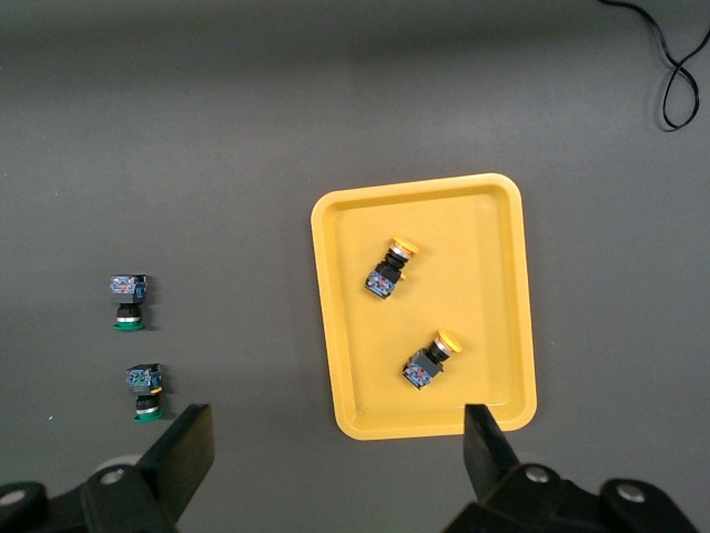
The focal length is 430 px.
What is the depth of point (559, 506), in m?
0.095
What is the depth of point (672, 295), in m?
0.549
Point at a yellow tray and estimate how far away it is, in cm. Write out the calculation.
Pixel: (464, 288)
Edge pixels: (413, 182), (439, 434)
Size in pixels = √((439 − 413)² + (434 − 182)²) = 253 px
Actual size ≈ 33.3 cm
Depth = focal length × actual size ÷ size in pixels = 430 × 33.3 ÷ 253 = 56.6 cm
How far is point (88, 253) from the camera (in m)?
0.623
